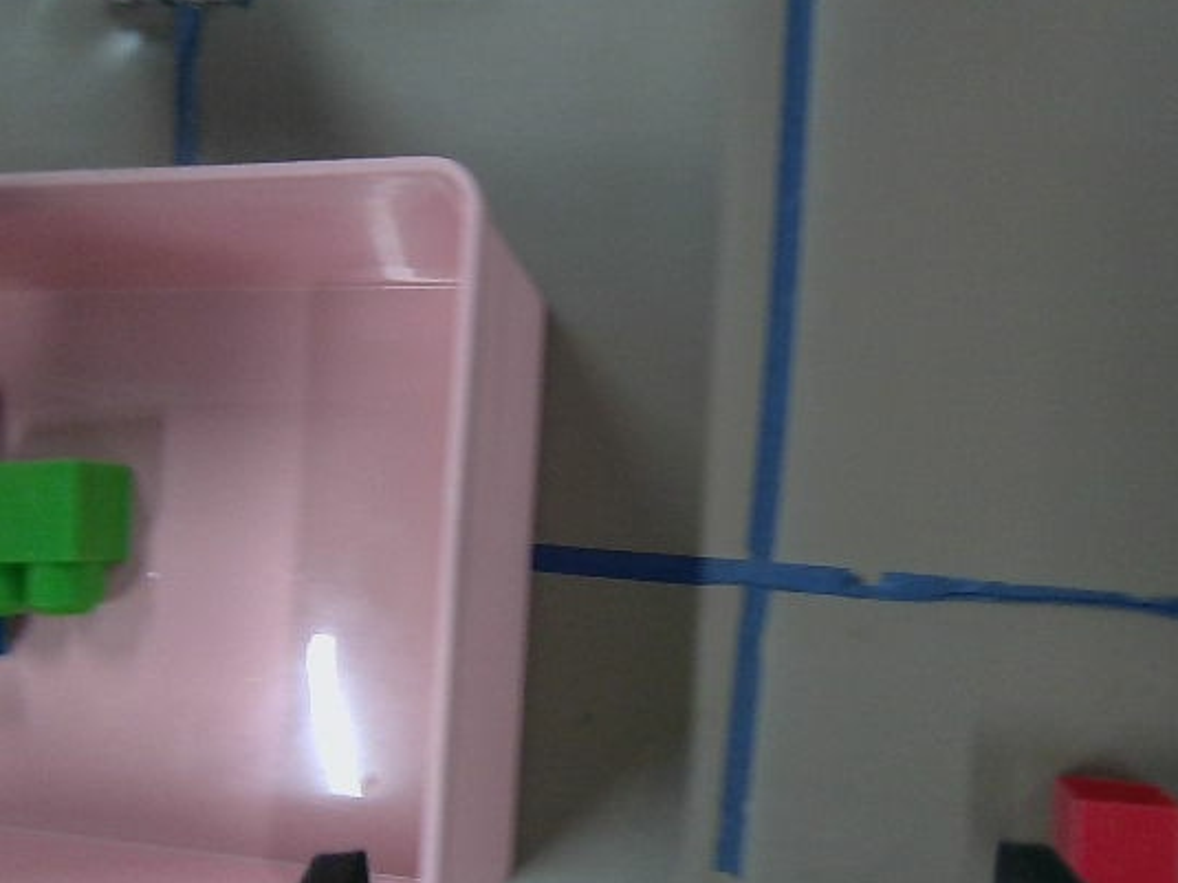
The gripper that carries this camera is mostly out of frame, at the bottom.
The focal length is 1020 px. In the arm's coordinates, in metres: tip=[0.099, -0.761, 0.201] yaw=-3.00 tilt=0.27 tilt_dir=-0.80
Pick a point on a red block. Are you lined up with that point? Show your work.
Red block: pixel (1121, 831)
Going straight down, the gripper lands at: (731, 727)
Gap right in the image ≈ 0.119 m
Gap up in the image ≈ -0.030 m
Image right, in the arm's axes = (cos(yaw), sin(yaw)) = (cos(-3.00), sin(-3.00)) = (-0.990, -0.141)
Image up, in the arm's axes = (-sin(yaw), cos(yaw)) = (0.141, -0.990)
Move = gap right × image right + gap up × image up = 0.119 × (-0.990, -0.141) + (-0.030) × (0.141, -0.990) = (-0.122, 0.013) m
Goal = tip + move = (0.099, -0.761) + (-0.122, 0.013) = (-0.023, -0.748) m
Distance to move = √((-0.122)² + 0.013²) = 0.123 m
Lined up (within 0.02 m)? 0.123 ≥ 0.02, so no
